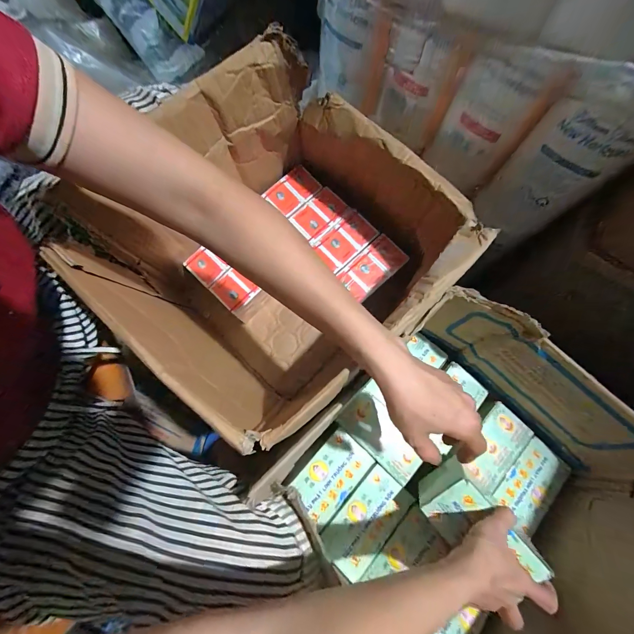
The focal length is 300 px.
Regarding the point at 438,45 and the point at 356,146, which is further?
the point at 356,146

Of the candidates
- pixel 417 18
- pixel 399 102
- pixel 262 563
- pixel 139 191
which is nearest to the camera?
pixel 139 191

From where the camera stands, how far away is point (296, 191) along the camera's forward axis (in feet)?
1.768

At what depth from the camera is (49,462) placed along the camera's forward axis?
312mm

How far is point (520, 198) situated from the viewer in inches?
16.06

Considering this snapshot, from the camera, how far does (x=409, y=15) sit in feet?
1.048

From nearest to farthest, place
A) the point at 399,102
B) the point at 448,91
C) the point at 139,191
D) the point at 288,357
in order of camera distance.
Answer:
the point at 139,191 → the point at 448,91 → the point at 399,102 → the point at 288,357

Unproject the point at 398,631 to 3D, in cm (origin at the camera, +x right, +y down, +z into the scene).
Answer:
(5.6, 21.9, 21.1)

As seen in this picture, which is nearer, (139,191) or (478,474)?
(139,191)

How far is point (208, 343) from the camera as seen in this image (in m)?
0.512

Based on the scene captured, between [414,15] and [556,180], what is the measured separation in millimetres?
246

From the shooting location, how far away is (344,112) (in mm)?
400

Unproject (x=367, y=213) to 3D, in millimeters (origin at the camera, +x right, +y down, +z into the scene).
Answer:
(85, -172, 507)

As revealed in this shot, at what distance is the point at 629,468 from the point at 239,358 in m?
0.580

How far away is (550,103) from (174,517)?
0.574m

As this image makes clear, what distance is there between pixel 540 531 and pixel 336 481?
0.312m

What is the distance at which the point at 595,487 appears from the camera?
1.376ft

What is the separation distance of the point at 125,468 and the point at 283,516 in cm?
18.1

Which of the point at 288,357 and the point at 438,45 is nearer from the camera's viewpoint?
the point at 438,45

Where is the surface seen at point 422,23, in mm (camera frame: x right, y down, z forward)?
(112, -312, 323)

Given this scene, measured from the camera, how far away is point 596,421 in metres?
0.377

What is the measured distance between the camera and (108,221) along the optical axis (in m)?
0.366
